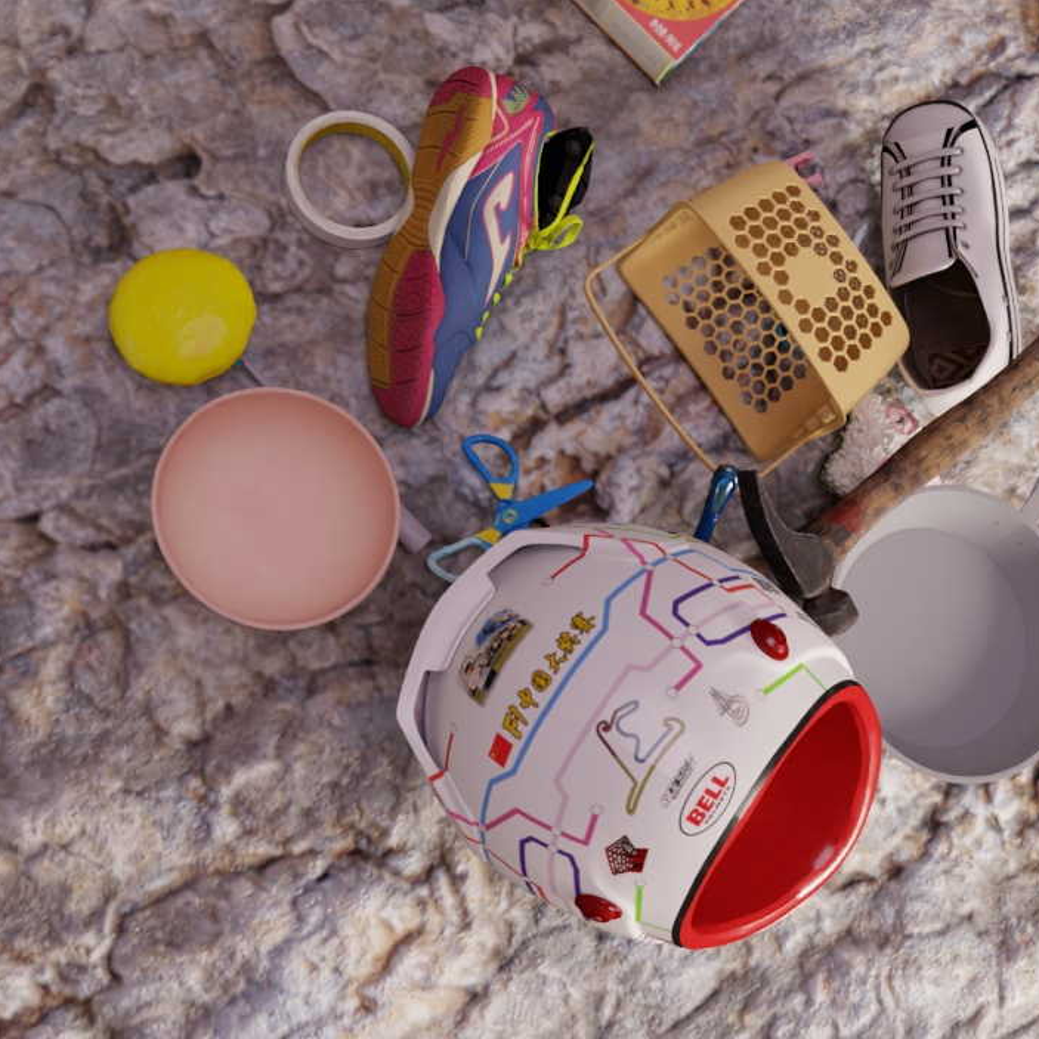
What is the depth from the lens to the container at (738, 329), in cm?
93.7
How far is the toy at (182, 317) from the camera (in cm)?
87.4
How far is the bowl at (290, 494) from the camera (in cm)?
85.5
